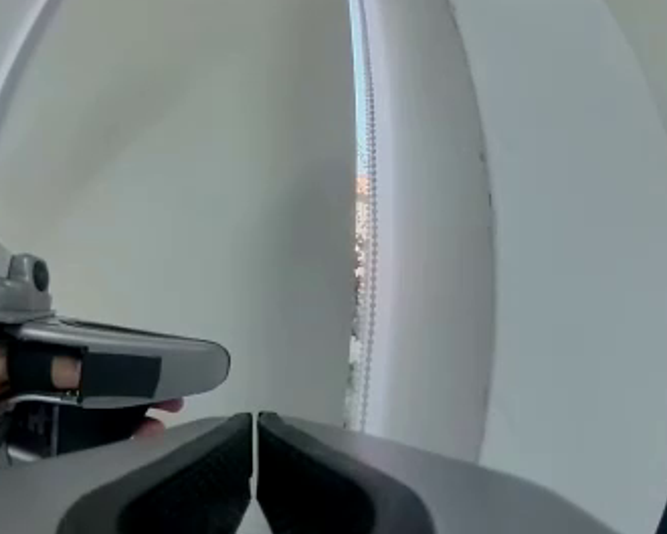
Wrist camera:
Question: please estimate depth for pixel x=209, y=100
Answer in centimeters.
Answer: 30.2 centimeters

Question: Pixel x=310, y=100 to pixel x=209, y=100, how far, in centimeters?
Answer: 11.8 centimeters

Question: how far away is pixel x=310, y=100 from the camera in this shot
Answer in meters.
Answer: 0.297 meters

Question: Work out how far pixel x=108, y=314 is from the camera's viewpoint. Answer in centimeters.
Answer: 26.7 centimeters

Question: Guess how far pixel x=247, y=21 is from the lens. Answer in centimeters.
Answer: 32.1 centimeters

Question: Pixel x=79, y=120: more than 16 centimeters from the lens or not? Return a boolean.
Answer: True

